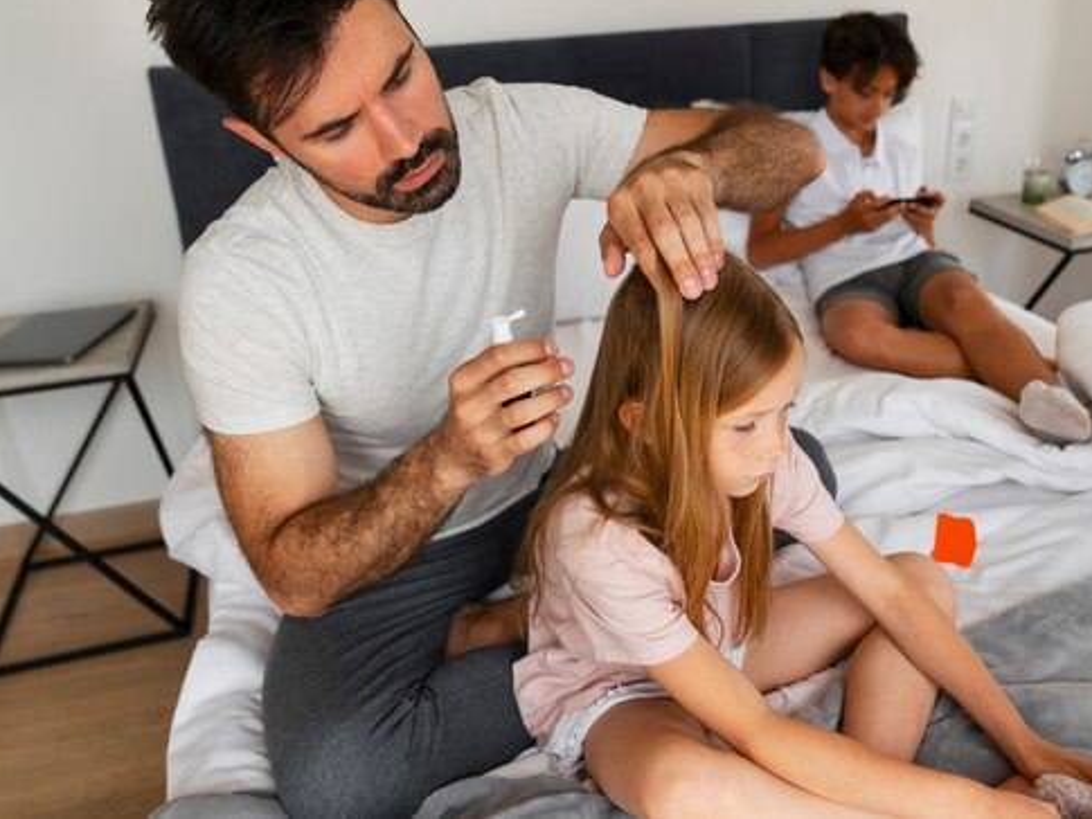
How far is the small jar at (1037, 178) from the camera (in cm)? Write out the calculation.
Endpoints: (1035, 156), (1035, 206)
Physical size ≈ 13.2 cm
Size in pixels = 206 − 156 = 50 px
Focal length ≈ 970 px
Distance = focal length × physical size / size in pixels = 970 × 13.2 / 50 = 256.1 cm
